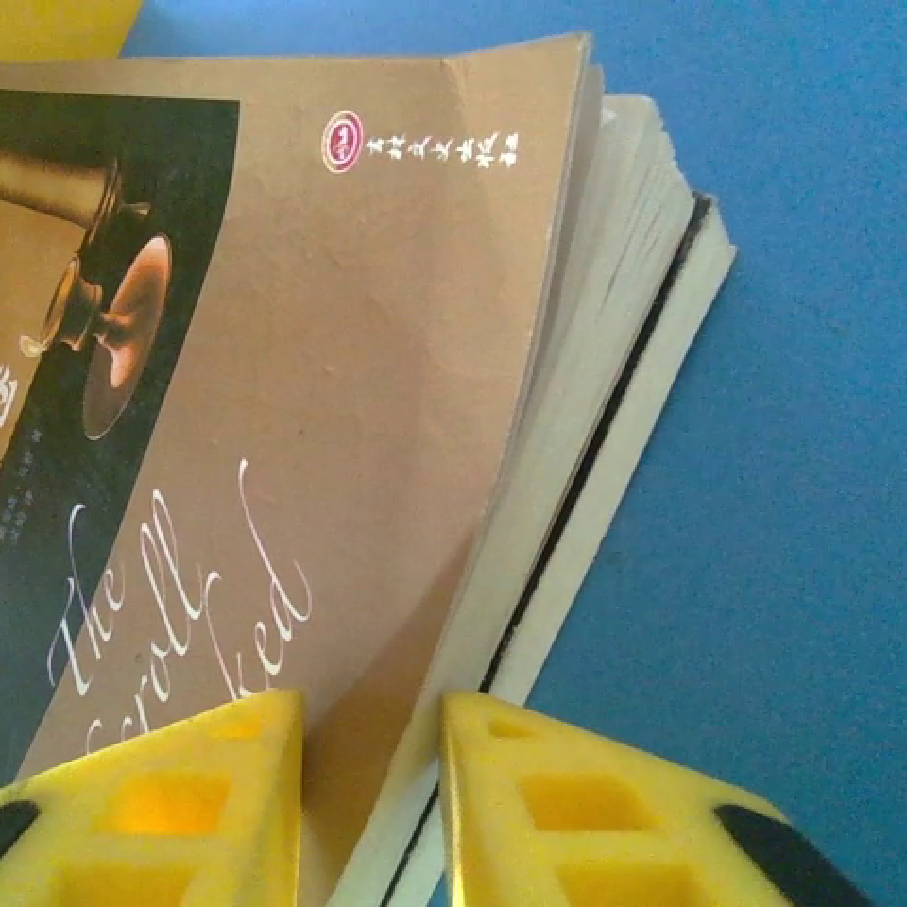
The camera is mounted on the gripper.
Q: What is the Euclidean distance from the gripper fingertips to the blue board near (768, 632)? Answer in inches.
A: 2.0 inches away.
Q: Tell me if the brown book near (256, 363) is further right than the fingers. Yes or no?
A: No
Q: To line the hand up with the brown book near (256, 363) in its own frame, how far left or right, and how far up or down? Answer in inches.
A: Move 0.7 inches to the left and 1.5 inches up.
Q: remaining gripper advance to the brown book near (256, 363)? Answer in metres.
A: 0.032 metres more.
